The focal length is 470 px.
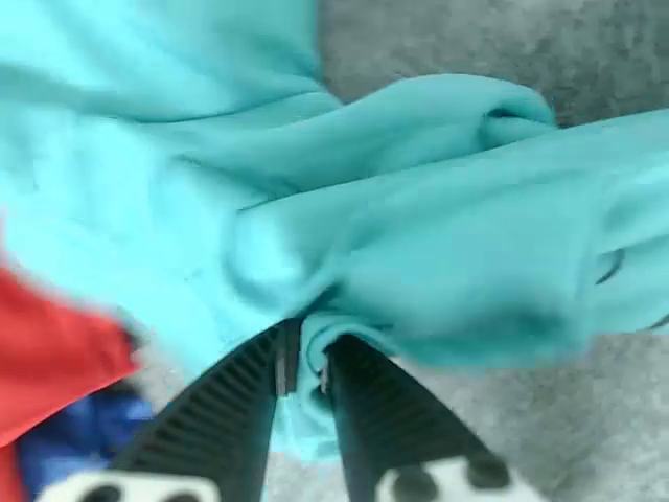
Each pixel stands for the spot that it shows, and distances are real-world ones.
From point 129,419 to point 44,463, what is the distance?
0.123ft

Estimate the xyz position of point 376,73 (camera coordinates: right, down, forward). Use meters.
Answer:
(0.015, -0.061, 0.161)

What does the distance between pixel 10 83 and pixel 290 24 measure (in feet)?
0.292

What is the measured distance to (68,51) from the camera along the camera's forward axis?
0.145m

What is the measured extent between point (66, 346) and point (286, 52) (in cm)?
12.6

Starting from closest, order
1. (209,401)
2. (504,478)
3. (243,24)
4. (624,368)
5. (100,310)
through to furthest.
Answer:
(504,478)
(209,401)
(243,24)
(100,310)
(624,368)

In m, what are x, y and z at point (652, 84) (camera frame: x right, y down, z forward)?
(0.110, -0.058, 0.162)

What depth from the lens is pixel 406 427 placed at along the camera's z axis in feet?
0.295

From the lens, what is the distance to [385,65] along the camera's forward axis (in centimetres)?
16.0

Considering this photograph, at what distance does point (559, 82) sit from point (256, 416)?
14.6cm

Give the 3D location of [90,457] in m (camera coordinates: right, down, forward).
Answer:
(-0.096, 0.081, 0.187)

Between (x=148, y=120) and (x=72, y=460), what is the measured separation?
13.2cm

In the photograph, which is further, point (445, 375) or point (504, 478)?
point (445, 375)

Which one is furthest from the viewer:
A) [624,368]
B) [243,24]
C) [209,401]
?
[624,368]

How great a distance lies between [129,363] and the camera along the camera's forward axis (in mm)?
189

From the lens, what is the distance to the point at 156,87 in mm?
148

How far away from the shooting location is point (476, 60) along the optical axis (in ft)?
0.523

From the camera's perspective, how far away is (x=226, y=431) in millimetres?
90

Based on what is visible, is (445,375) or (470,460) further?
(445,375)

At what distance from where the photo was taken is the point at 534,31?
0.156 meters

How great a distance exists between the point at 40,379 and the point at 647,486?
27.1 centimetres

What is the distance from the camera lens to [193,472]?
7.9 centimetres

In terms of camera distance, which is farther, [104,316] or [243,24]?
[104,316]
